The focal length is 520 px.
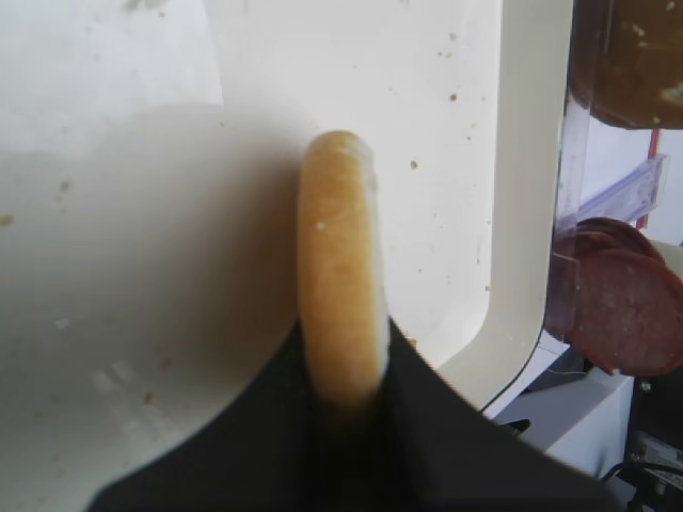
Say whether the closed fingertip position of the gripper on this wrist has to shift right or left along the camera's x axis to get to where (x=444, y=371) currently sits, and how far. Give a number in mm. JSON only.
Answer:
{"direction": "right", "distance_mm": 46}

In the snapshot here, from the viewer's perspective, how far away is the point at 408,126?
18.0cm

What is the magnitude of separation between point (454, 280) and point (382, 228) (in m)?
0.059

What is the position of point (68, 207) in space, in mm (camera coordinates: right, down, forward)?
(-60, -5, 115)

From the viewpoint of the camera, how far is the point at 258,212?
14.8cm

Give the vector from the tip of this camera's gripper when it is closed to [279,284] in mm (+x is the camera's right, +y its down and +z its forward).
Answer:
(-21, -12, 39)

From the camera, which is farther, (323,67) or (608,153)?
(608,153)

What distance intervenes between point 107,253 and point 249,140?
45 millimetres

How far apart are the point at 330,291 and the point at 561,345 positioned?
29.8cm

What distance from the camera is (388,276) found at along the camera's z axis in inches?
7.73

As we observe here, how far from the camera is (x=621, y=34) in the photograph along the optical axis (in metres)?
0.189

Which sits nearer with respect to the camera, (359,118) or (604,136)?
(359,118)

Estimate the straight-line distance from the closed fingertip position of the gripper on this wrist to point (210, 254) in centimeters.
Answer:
4.7

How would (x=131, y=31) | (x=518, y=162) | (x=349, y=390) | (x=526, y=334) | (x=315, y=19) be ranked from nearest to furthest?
1. (x=349, y=390)
2. (x=131, y=31)
3. (x=315, y=19)
4. (x=518, y=162)
5. (x=526, y=334)

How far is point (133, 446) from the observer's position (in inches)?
5.60

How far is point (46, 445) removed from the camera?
126 mm

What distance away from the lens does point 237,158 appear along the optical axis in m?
0.139

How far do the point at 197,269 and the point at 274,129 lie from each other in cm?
4.3

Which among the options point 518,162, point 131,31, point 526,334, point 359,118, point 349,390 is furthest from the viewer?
point 526,334

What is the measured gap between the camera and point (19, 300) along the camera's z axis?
0.371 ft

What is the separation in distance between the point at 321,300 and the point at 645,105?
173 mm

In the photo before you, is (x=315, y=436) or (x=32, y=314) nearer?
(x=315, y=436)

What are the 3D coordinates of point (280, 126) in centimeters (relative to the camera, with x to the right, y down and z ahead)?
(-1.7, -2.9, 14.5)

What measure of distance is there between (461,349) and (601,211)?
0.447 ft

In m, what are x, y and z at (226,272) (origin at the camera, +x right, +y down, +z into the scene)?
(-0.032, 0.011, 0.146)

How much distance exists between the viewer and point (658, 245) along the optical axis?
0.825ft

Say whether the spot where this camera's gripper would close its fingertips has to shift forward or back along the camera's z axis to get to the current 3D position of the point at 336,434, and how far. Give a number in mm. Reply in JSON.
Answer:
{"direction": "back", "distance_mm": 31}
